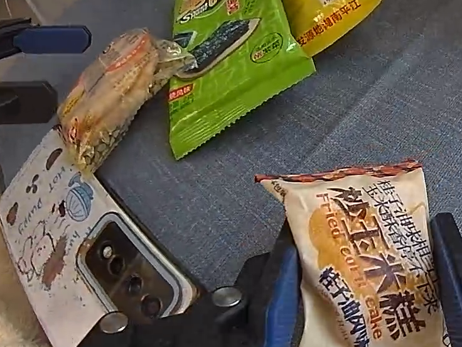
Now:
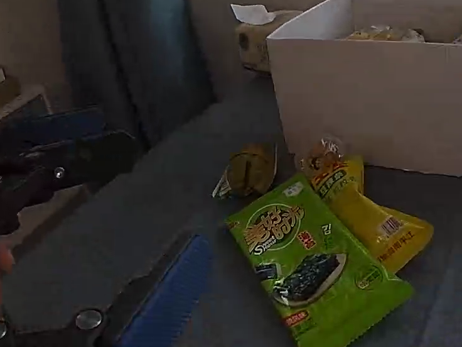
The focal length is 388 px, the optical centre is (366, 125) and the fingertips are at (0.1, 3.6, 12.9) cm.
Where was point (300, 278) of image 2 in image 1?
[206, 47]
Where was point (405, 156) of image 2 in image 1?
out of view
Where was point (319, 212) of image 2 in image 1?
out of view
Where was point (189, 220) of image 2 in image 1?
out of view
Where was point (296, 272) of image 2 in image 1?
[206, 41]
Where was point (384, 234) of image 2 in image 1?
out of view
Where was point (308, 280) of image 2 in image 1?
[212, 49]
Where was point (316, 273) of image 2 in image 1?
[222, 41]
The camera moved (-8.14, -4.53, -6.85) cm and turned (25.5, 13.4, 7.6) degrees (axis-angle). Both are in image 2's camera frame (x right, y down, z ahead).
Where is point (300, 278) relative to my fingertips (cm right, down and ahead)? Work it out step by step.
In image 1: (206, 47)
Lens distortion: large, but it mostly cancels out here
Without the rotation = (206, 47) rotated by (-25.5, -13.4, -7.6) degrees = (81, 257)
Disparity in x = 81 - 300 = -219 px
Pixels from centre = 81 - 366 = -285 px
Depth = (focal length * move right - pixels from centre * move ahead) / disparity = (388 * (-8.14) - (-285) * (-6.85)) / (-219) = (-3158.32 - 1952.25) / (-219) = -5110.57 / (-219) = 23.3 cm
Right of the camera ≈ -4.2 cm
Down from the camera ≈ 9.8 cm
From the fingertips = (right, down, depth) - fingertips = (-4.2, 9.8, 23.3) - (0.1, 3.6, 12.9) = (-4.3, 6.2, 10.4) cm
Would the fingertips close on that exact spot? no
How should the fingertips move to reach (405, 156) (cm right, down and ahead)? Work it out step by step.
In image 1: out of view, so can't triangulate
Depth ≈ 33.5 cm
Right of the camera = (x - centre x) * depth / focal length = (405 - 366) * 33.5 / 388 = 3.4 cm
Down from the camera = (y - centre y) * depth / focal length = (156 - 125) * 33.5 / 388 = 2.7 cm
From the fingertips = (right, down, depth) - fingertips = (3.4, 2.7, 33.5) - (0.1, 3.6, 12.9) = (3.3, -0.9, 20.6) cm
Would the fingertips close on that exact spot? no
